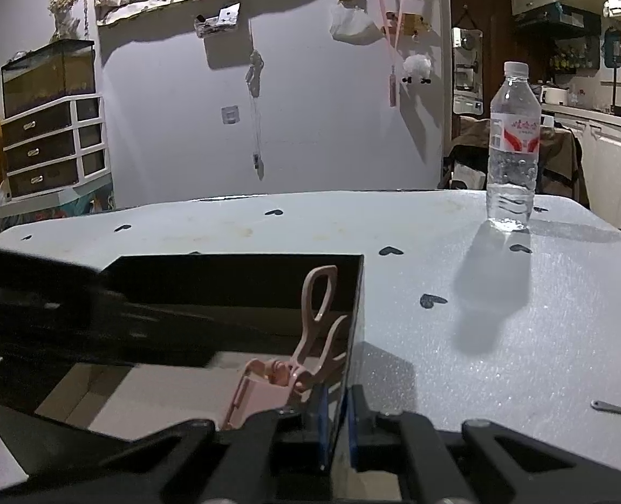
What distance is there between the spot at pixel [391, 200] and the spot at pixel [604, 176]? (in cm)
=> about 174 cm
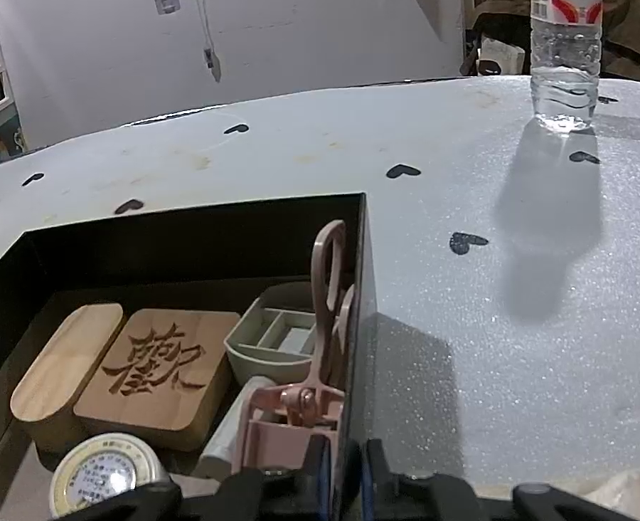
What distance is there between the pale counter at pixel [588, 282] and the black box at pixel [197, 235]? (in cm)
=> about 21 cm
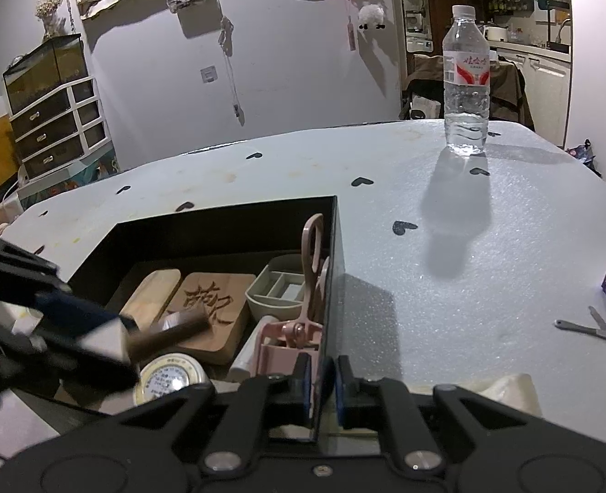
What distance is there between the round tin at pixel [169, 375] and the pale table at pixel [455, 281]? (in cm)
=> about 21 cm
